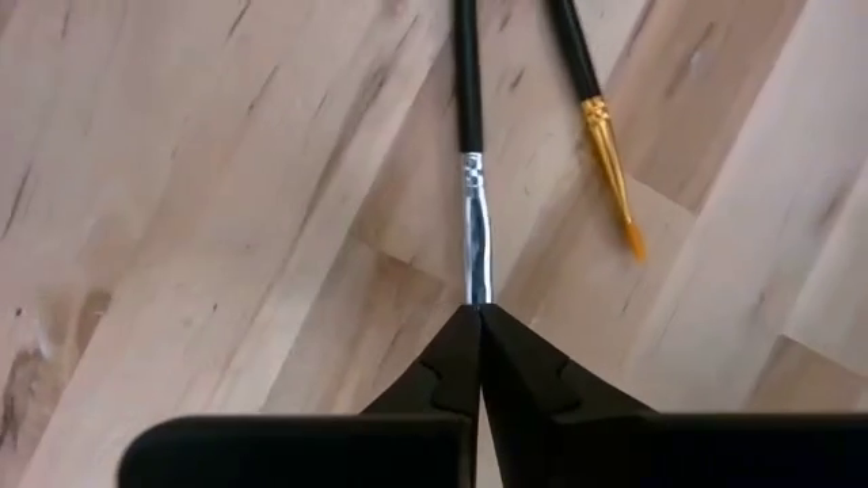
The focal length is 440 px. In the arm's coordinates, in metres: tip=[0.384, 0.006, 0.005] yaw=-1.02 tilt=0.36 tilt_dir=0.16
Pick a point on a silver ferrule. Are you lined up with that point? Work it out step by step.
Silver ferrule: at (478, 222)
Going straight down, the gripper lands at: (475, 311)
Offset right in the image ≈ -0.001 m
Offset up in the image ≈ 0.024 m
Image right, in the arm's axes = (cos(yaw), sin(yaw)) = (cos(-1.02), sin(-1.02)) = (0.523, -0.852)
Image up, in the arm's axes = (-sin(yaw), cos(yaw)) = (0.852, 0.523)
Move = offset right * image right + offset up * image up = -0.001 * (0.523, -0.852) + 0.024 * (0.852, 0.523) = (0.020, 0.013) m
Goal = tip + move = (0.384, 0.006) + (0.020, 0.013) = (0.404, 0.019) m
Distance to move = sqrt(0.020^2 + 0.013^2) = 0.024 m
Lined up (within 0.02 m)? 0.024 >= 0.02, so no
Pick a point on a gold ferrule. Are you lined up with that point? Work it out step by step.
Gold ferrule: at (594, 110)
Going straight down, the gripper lands at: (475, 311)
Offset right in the image ≈ 0.031 m
Offset up in the image ≈ 0.055 m
Image right, in the arm's axes = (cos(yaw), sin(yaw)) = (cos(-1.02), sin(-1.02)) = (0.523, -0.852)
Image up, in the arm's axes = (-sin(yaw), cos(yaw)) = (0.852, 0.523)
Move = offset right * image right + offset up * image up = 0.031 * (0.523, -0.852) + 0.055 * (0.852, 0.523) = (0.063, 0.002) m
Goal = tip + move = (0.384, 0.006) + (0.063, 0.002) = (0.447, 0.008) m
Distance to move = sqrt(0.063^2 + 0.002^2) = 0.063 m
Lined up (within 0.02 m)? 0.063 >= 0.02, so no
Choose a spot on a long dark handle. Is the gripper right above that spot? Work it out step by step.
Long dark handle: at (468, 90)
Going straight down, the gripper lands at: (475, 311)
Offset right in the image ≈ -0.004 m
Offset up in the image ≈ 0.058 m
Image right, in the arm's axes = (cos(yaw), sin(yaw)) = (cos(-1.02), sin(-1.02)) = (0.523, -0.852)
Image up, in the arm's axes = (-sin(yaw), cos(yaw)) = (0.852, 0.523)
Move = offset right * image right + offset up * image up = -0.004 * (0.523, -0.852) + 0.058 * (0.852, 0.523) = (0.047, 0.034) m
Goal = tip + move = (0.384, 0.006) + (0.047, 0.034) = (0.431, 0.040) m
Distance to move = sqrt(0.047^2 + 0.034^2) = 0.058 m
Lined up (within 0.02 m)? 0.058 >= 0.02, so no
